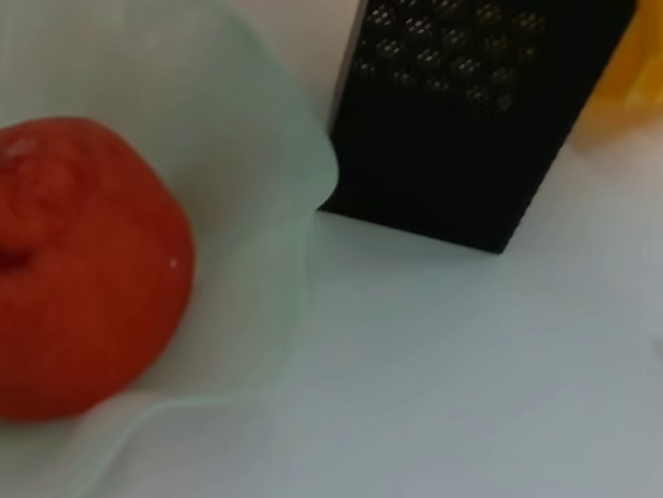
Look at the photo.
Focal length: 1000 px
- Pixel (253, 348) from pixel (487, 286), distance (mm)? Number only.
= 111
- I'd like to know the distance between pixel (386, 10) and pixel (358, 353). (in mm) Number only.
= 107
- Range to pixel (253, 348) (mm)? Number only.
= 273
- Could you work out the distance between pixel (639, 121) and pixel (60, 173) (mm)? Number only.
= 268
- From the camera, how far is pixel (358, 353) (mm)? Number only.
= 322
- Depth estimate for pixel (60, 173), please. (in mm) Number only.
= 254
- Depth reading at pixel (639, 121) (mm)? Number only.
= 432
